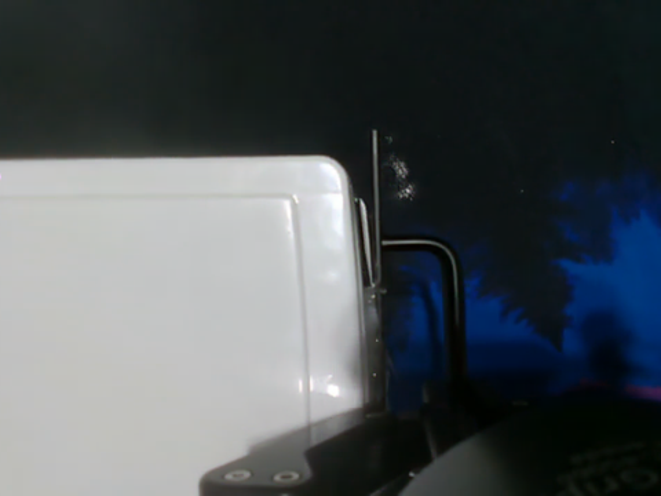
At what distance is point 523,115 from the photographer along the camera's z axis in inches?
14.33

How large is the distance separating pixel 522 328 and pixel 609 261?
0.064 metres

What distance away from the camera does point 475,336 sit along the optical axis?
36.5 centimetres

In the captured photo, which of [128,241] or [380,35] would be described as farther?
[380,35]

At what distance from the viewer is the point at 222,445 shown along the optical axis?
171 millimetres

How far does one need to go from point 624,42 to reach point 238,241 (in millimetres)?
298

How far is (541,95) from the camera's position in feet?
1.192

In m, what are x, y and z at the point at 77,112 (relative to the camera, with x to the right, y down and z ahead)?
(-0.153, -0.082, 0.386)

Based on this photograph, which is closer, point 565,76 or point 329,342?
point 329,342

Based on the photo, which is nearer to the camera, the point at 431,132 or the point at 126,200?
the point at 126,200

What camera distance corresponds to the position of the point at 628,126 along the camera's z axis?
35.9cm

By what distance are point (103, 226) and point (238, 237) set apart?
37mm

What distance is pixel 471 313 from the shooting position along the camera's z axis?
36.5 centimetres

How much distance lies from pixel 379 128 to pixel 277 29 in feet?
0.281

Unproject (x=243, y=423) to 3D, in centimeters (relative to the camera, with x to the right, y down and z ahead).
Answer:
(-2.4, 4.8, 17.0)

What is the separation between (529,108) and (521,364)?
15.1 cm

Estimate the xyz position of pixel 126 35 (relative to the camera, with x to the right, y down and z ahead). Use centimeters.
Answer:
(-12.4, -12.9, 38.4)

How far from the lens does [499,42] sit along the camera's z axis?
366 millimetres

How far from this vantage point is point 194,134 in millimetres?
380

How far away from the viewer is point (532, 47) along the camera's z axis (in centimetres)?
36.4

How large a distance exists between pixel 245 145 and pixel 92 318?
221 millimetres
